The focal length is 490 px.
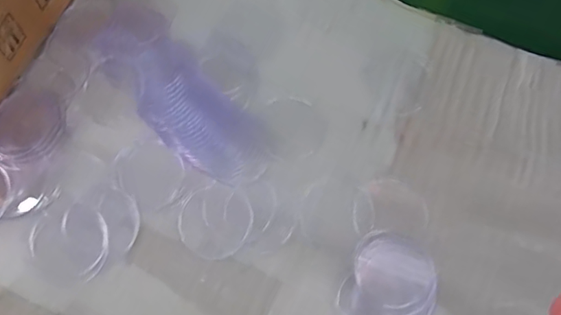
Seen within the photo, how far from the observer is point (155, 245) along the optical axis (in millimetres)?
288

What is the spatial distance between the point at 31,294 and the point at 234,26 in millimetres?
203

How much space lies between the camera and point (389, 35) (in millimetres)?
327

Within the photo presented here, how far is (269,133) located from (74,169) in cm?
12.1

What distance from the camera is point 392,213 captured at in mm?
293

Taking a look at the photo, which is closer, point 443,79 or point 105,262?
point 105,262

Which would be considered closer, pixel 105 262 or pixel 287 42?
pixel 105 262

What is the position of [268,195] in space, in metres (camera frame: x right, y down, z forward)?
(-0.007, 0.023, 0.296)

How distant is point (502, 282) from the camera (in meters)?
0.28

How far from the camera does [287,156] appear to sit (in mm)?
302

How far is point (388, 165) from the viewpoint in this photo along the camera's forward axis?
303mm

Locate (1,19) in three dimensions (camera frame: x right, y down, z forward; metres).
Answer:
(-0.155, -0.076, 0.271)

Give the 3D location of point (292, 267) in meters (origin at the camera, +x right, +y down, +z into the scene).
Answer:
(0.007, 0.064, 0.287)

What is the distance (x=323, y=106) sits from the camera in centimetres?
31.2

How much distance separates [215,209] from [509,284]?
0.575 ft

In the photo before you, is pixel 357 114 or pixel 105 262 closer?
pixel 105 262

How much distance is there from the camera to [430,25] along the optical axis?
1.093ft

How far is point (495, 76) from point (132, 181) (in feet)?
0.79

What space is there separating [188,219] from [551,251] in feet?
0.70

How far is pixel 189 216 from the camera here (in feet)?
0.96

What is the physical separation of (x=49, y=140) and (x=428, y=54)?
0.25 meters
